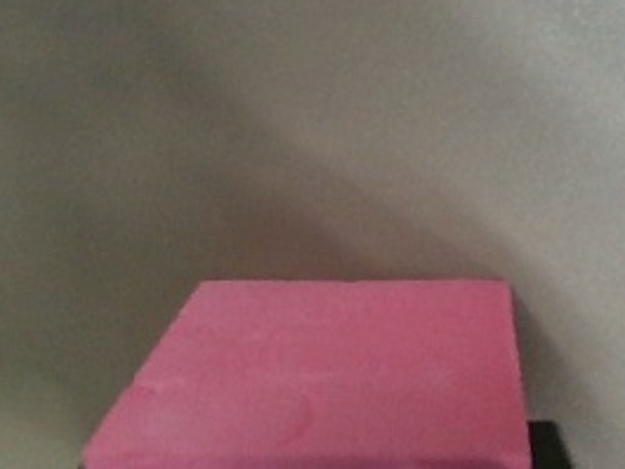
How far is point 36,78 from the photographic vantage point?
6.85 inches

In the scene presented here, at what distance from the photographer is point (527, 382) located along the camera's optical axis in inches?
6.99

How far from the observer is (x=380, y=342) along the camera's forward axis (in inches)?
5.95

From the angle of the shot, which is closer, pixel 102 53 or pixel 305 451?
pixel 305 451

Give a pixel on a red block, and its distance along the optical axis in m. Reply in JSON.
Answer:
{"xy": [307, 463], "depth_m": 0.124}

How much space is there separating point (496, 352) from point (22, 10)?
105 millimetres

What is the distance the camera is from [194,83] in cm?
16.9

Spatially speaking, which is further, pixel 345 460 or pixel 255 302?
pixel 255 302

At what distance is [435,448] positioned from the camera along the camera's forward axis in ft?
0.400

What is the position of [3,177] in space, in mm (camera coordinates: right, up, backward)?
(-59, 11, -182)

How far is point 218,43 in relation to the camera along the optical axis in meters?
0.165

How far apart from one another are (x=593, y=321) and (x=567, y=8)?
59 millimetres

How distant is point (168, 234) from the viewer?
0.591 ft

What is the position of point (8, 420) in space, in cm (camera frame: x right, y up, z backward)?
(-6.3, -3.8, -20.1)

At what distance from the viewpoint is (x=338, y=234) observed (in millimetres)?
174

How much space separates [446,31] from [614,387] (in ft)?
0.247

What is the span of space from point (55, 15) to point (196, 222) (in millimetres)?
47
